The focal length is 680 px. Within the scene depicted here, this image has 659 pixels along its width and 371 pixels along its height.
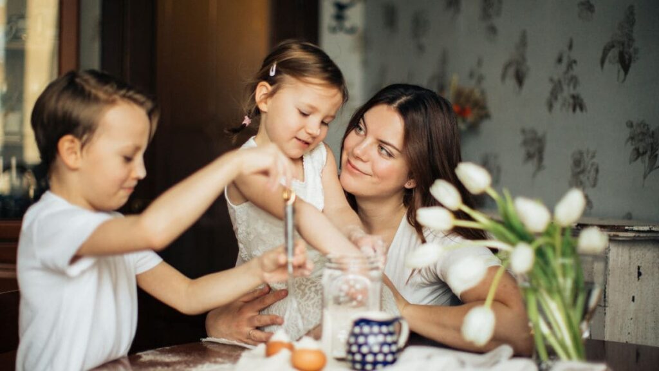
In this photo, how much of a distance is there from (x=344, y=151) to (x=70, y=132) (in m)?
0.98

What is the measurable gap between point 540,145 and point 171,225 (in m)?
2.35

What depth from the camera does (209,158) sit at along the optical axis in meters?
3.11

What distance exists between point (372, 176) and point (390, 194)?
0.14 metres

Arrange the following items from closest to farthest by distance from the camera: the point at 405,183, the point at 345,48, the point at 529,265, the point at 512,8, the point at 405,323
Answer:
the point at 529,265, the point at 405,323, the point at 405,183, the point at 512,8, the point at 345,48

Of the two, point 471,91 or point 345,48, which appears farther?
point 345,48

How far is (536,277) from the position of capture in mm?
1017

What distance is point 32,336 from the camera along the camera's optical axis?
4.06ft

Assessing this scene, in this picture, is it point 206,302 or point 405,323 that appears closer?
point 405,323

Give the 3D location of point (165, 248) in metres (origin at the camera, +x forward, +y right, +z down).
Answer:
(2.94, -0.71, 0.27)

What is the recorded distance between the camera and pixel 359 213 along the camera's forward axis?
212cm

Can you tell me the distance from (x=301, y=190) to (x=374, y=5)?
104 inches

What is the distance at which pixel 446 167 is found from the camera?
2016 millimetres

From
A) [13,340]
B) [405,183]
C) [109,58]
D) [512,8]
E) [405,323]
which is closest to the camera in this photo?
[405,323]

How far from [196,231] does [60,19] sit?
105 cm

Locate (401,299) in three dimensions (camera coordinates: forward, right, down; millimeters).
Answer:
(1705, 181, 283)

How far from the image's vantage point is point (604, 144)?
9.05ft

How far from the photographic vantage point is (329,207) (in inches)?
75.3

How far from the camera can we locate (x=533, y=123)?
3139 millimetres

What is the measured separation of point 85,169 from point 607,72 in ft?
7.28

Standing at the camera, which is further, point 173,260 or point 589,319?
point 173,260

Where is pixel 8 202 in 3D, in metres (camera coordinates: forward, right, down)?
(2.75, -1.29, 0.07)

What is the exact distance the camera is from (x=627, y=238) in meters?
2.28
